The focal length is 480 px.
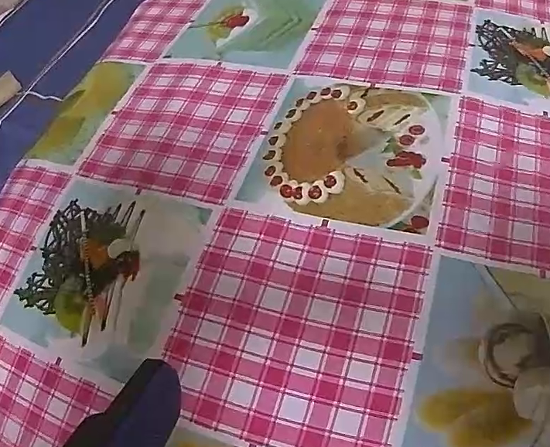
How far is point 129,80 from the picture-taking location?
0.368 m

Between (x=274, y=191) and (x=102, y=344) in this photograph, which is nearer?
(x=102, y=344)

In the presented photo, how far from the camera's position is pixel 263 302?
0.793 ft

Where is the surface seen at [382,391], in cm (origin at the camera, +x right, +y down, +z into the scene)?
(4.8, 7.8, 20.6)

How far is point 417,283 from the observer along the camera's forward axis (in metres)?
0.232

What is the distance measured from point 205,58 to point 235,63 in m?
0.028

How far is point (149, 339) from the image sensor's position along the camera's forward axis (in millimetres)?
242

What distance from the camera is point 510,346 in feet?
0.668

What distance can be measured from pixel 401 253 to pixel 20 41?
0.485m

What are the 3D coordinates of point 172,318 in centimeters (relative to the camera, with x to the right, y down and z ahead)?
(-5.6, 4.9, 24.6)

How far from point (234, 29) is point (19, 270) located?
253 mm

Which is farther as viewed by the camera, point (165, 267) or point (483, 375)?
point (165, 267)

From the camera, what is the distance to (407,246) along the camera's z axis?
244 millimetres

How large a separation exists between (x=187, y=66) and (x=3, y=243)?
0.193 meters

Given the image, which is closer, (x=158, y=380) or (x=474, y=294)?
(x=158, y=380)

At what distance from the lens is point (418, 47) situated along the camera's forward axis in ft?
1.084

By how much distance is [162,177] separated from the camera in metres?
0.301

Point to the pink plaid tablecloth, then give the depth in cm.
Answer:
(309, 319), 23.3 cm
